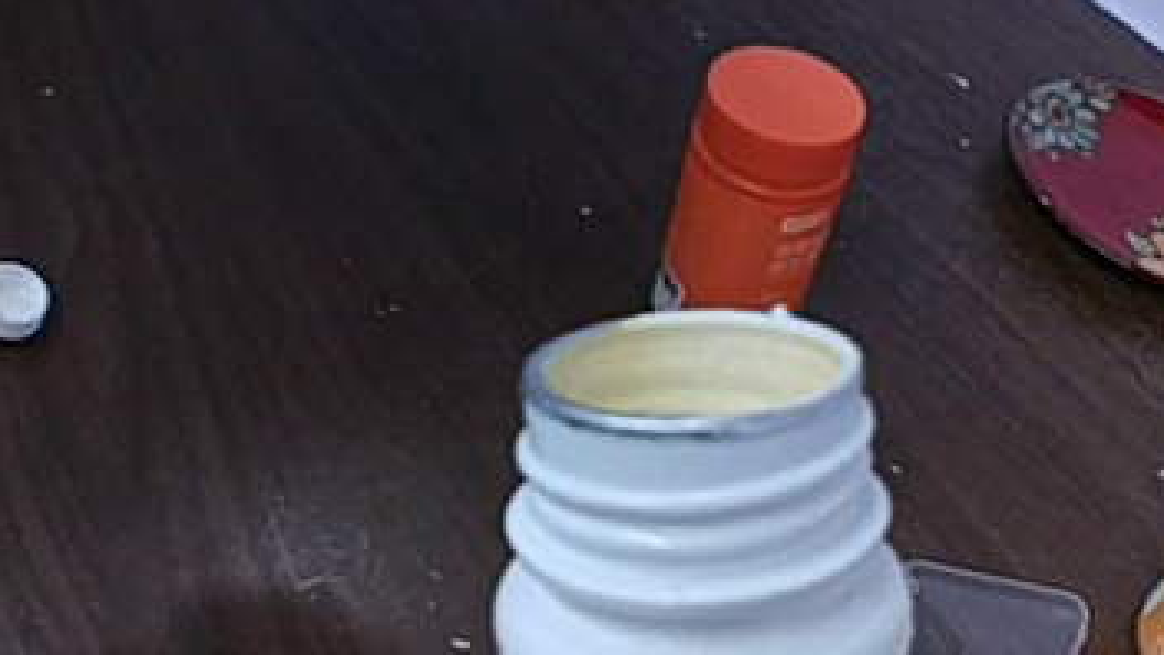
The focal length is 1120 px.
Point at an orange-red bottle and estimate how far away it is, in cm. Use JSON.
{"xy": [782, 120], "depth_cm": 33.9}
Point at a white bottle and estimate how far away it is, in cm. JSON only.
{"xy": [699, 593], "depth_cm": 6.1}
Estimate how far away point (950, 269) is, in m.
0.47
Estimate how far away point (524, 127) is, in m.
0.49
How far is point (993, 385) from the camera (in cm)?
41.9
